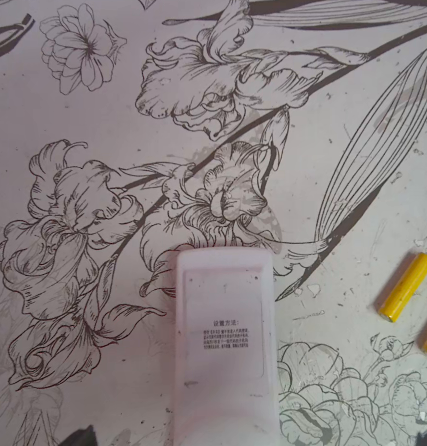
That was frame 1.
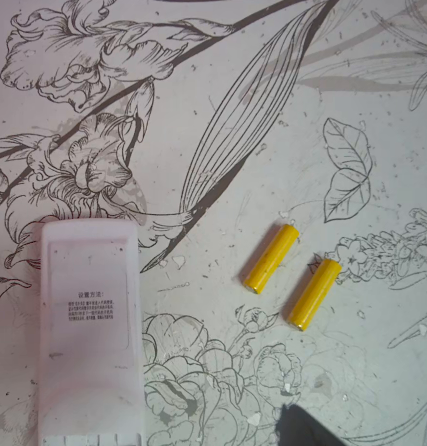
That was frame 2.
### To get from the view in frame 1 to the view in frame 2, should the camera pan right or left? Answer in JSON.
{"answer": "right"}

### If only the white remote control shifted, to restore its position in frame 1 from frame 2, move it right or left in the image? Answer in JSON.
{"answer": "right"}

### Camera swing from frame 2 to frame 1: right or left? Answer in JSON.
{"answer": "left"}

